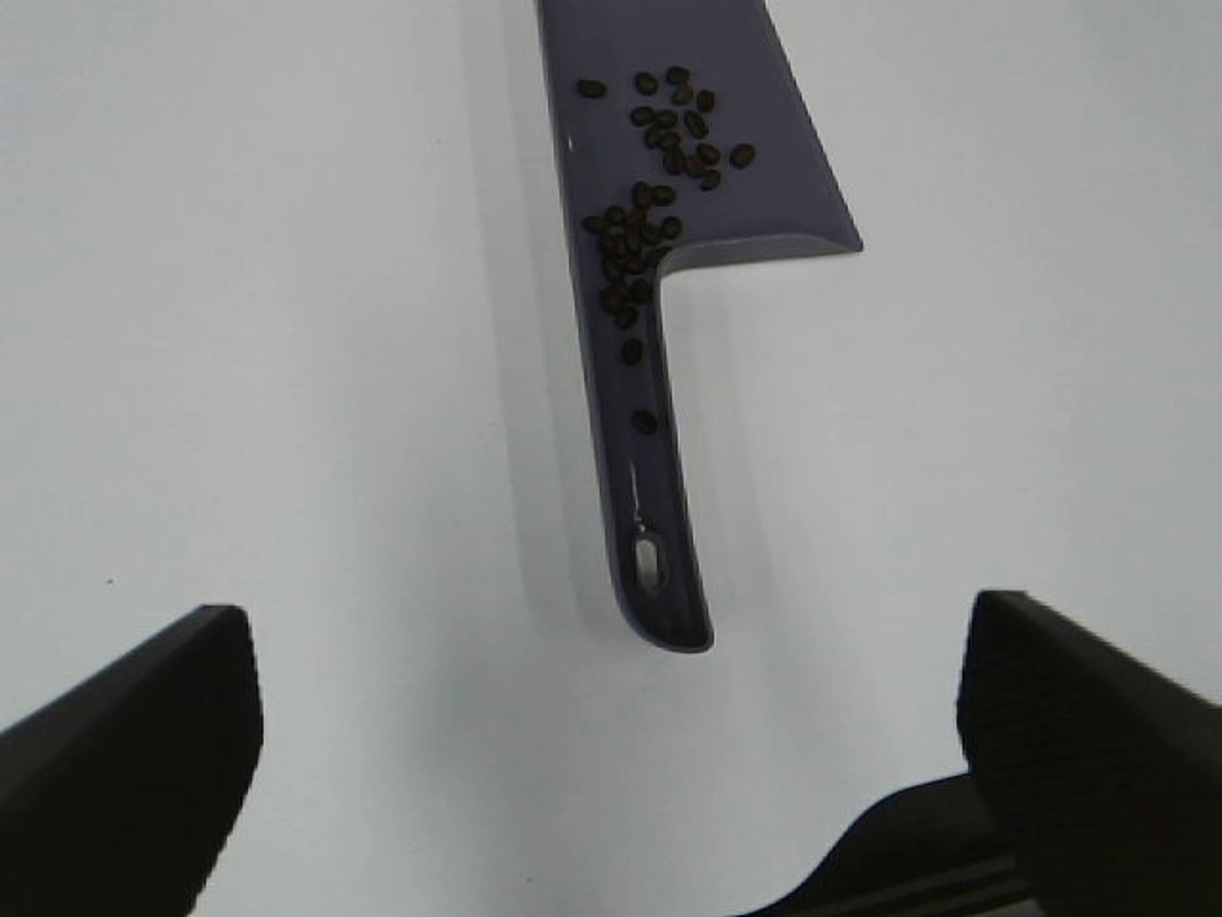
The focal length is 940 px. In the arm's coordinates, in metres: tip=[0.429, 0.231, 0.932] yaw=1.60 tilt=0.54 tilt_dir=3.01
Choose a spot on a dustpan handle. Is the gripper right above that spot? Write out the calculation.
Dustpan handle: pixel (659, 518)
Going straight down, the gripper lands at: (529, 606)
Error right in the picture ≈ 0.048 m
Error up in the picture ≈ 0.034 m
Picture right, in the arm's axes = (cos(yaw), sin(yaw)) = (cos(1.60), sin(1.60)) = (-0.029, 1.000)
Picture up, in the arm's axes = (-sin(yaw), cos(yaw)) = (-1.000, -0.029)
Move = error right × picture right + error up × picture up = 0.048 × (-0.029, 1.000) + 0.034 × (-1.000, -0.029) = (-0.035, 0.047) m
Goal = tip + move = (0.429, 0.231) + (-0.035, 0.047) = (0.394, 0.278) m
Length of the move = √((-0.035)² + 0.047²) = 0.059 m
Lined up (within 0.02 m)? 0.059 ≥ 0.02, so no
